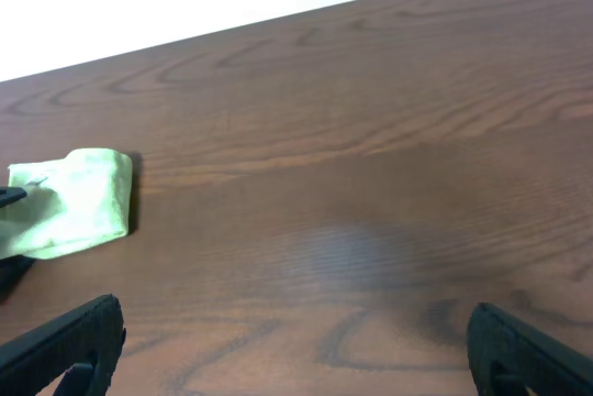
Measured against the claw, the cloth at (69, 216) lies left.
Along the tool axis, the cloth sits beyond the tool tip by 28 centimetres.
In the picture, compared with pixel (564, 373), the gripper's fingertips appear higher.
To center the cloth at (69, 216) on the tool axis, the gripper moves 25 centimetres left and 11 centimetres down.
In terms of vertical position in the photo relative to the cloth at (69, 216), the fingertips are further down.
